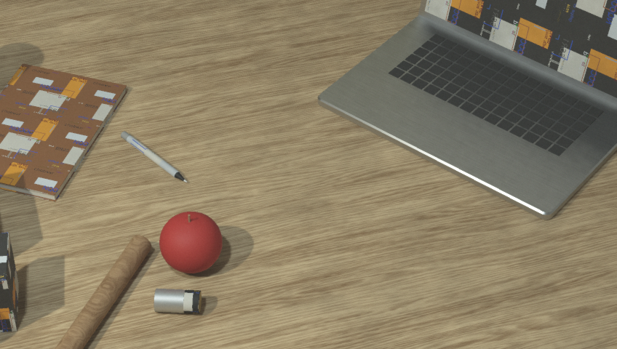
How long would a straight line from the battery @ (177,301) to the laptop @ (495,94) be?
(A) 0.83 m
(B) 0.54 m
B
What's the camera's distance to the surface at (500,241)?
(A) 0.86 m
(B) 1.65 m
B
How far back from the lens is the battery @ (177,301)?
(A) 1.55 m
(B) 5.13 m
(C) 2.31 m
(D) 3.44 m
A
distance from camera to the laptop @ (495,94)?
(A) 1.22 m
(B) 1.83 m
B
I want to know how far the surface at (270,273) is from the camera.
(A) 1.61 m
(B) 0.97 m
A
